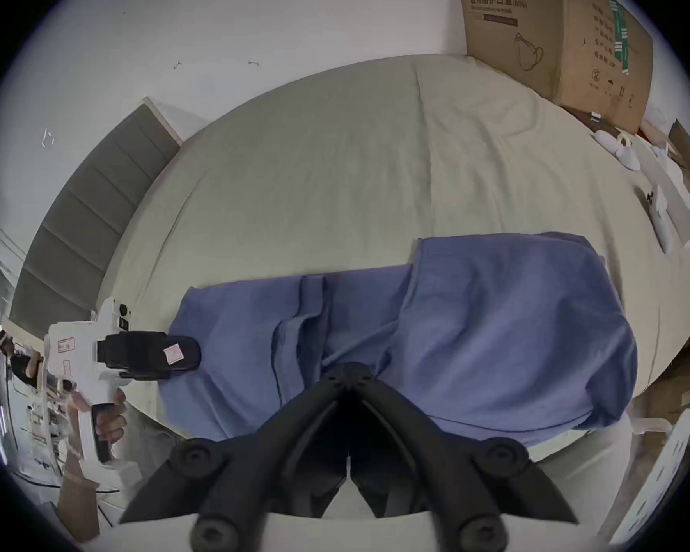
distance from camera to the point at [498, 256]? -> 15.1 centimeters
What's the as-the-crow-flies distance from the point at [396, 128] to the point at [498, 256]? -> 27.1 centimeters
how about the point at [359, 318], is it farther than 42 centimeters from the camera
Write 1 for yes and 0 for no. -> 0
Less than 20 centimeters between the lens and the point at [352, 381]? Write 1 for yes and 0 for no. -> 1
